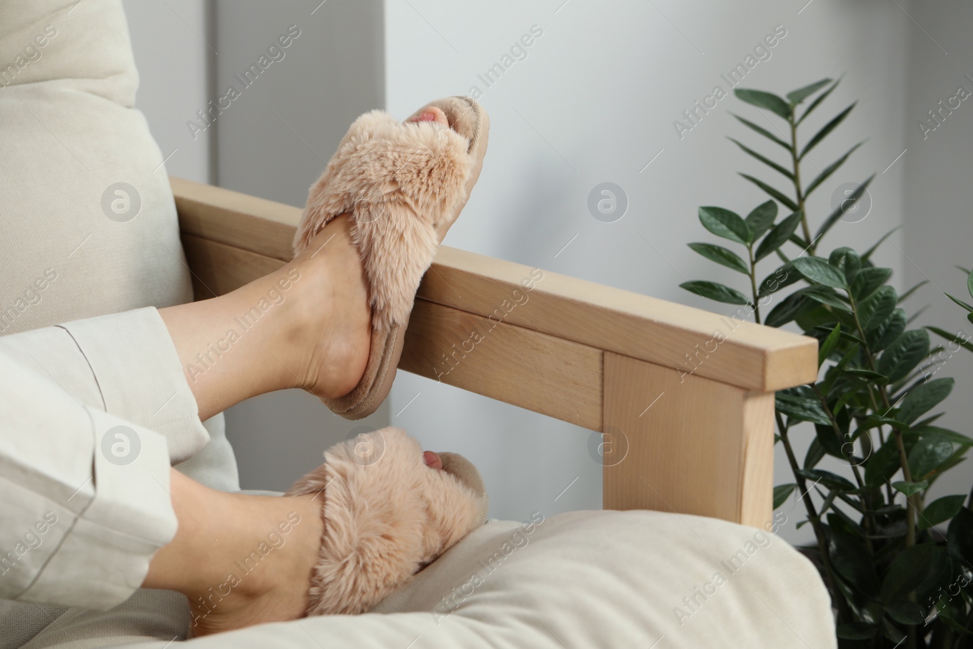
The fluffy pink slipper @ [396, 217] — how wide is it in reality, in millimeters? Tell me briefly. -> Width-wise, the fluffy pink slipper @ [396, 217] comes in at 108 millimetres.
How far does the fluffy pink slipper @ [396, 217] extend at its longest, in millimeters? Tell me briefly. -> From one end to the other, the fluffy pink slipper @ [396, 217] is roughly 249 millimetres.
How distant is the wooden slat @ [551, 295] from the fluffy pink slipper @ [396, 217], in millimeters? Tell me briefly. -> The fluffy pink slipper @ [396, 217] and the wooden slat @ [551, 295] sit about 153 millimetres from each other.
